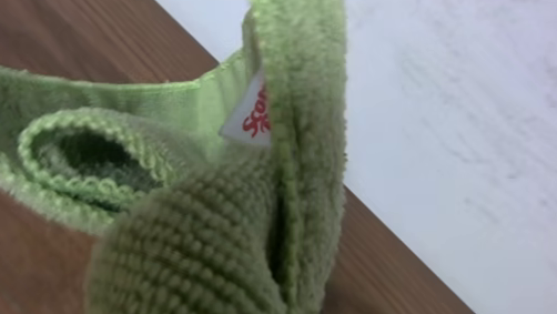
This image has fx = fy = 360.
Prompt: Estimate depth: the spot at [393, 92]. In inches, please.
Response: 10.9in

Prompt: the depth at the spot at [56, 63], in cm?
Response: 22.2cm

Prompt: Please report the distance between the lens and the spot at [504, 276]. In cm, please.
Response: 30.2cm

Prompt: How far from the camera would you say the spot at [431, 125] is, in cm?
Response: 27.7cm

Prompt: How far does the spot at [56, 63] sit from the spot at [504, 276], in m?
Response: 0.373m

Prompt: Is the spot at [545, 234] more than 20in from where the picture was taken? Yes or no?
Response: no

